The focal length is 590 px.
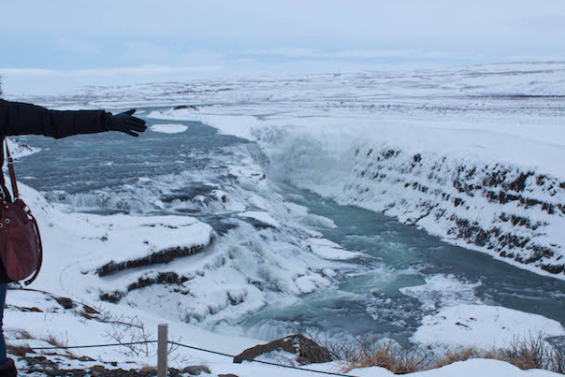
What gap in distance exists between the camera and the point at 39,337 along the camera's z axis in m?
6.37

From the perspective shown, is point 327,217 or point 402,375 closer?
point 402,375

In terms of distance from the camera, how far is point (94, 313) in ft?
29.9

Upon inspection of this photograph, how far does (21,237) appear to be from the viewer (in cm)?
328

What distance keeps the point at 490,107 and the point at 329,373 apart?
159 feet

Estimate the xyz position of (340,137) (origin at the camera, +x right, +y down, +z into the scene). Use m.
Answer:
(3.14, -2.82, 32.75)

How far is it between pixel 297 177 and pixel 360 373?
27167 millimetres

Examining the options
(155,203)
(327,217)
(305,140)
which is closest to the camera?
(155,203)

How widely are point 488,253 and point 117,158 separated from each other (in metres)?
18.8

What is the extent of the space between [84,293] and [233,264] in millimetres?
4571

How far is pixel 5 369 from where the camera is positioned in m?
3.44

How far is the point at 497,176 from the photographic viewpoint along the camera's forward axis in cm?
2154

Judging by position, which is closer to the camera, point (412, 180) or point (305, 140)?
point (412, 180)

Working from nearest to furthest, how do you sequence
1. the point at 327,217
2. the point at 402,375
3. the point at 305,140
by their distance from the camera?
the point at 402,375, the point at 327,217, the point at 305,140

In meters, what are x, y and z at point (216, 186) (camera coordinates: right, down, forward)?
(-2.53, -0.07, 22.71)

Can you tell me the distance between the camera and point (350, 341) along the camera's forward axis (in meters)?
11.8

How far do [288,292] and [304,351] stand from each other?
8.72 m

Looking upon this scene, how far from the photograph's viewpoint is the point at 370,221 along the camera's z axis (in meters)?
23.9

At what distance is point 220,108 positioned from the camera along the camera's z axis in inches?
2665

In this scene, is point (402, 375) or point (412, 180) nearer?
point (402, 375)

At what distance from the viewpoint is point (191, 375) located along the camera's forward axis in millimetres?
4996

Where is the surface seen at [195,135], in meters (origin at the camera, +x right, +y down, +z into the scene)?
(-5.85, -3.59, 39.97)

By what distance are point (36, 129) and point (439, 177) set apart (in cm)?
2223
